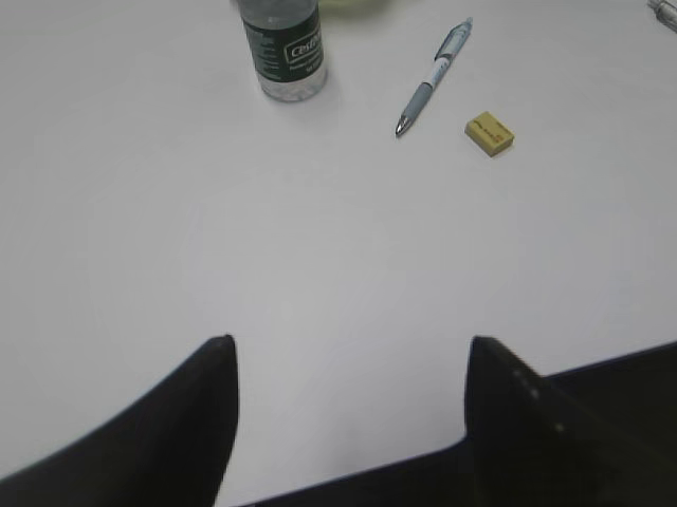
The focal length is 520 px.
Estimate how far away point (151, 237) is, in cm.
38.3
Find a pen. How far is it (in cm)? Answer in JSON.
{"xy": [434, 76], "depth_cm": 43.4}
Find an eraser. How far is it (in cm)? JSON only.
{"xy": [489, 134], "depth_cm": 40.1}
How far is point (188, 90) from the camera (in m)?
0.45
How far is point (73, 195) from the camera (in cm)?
40.4
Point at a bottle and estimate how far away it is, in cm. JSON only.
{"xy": [280, 48], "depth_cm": 38.6}
